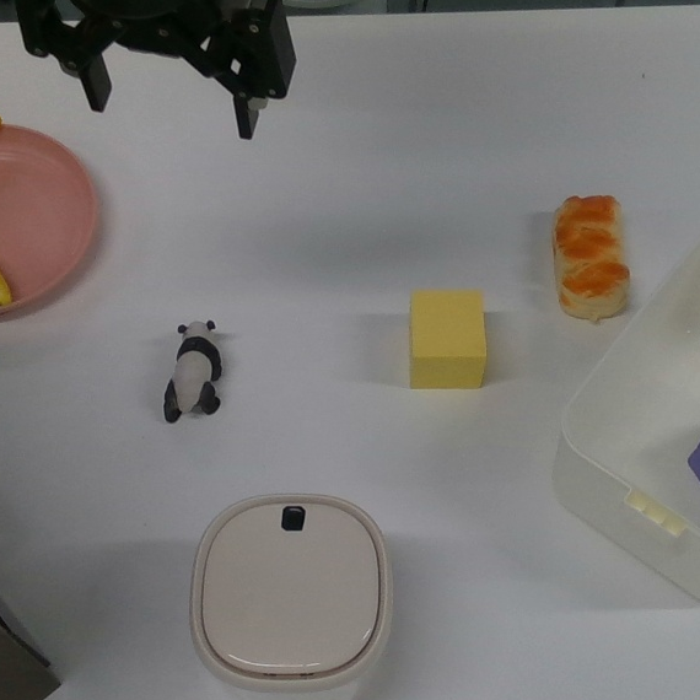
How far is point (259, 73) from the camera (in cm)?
60.7
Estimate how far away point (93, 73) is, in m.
0.648
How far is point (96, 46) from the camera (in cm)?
60.7
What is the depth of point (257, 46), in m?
0.587
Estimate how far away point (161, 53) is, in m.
0.610
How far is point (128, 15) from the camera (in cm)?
55.0
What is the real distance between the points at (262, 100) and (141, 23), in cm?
8.6
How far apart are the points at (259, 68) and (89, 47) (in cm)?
9.7
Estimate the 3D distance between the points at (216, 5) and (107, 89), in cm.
12.6
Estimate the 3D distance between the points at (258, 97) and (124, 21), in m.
0.088
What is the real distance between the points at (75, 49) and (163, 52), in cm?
5.4
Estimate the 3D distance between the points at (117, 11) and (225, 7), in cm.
5.9
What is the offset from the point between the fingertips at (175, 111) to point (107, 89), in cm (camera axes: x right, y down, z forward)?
-4.1, -1.3, -0.1
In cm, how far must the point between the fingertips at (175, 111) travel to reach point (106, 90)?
4.4
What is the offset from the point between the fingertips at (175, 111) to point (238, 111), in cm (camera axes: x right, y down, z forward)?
4.4, 0.9, -3.1
